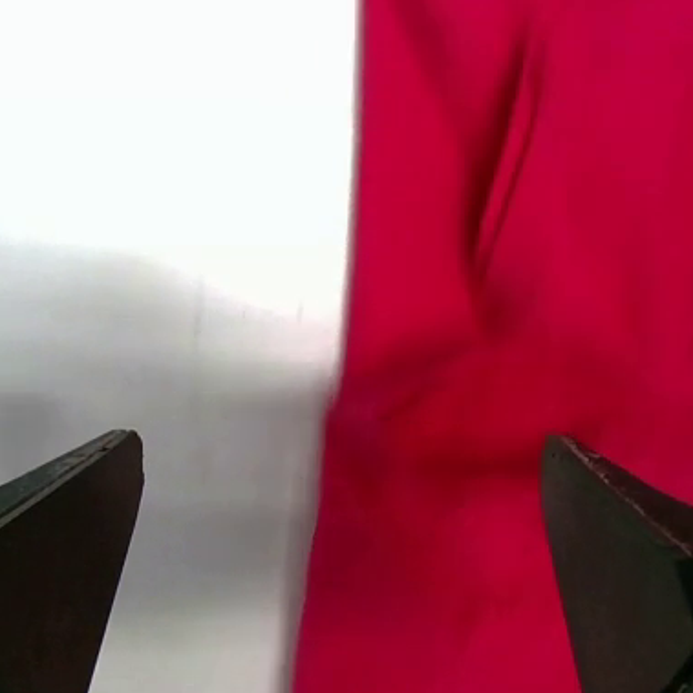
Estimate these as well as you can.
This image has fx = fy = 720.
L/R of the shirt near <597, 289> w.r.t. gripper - right
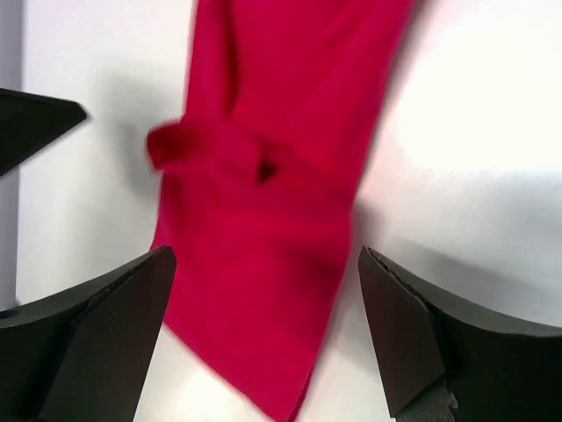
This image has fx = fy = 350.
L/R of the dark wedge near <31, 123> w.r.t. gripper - left
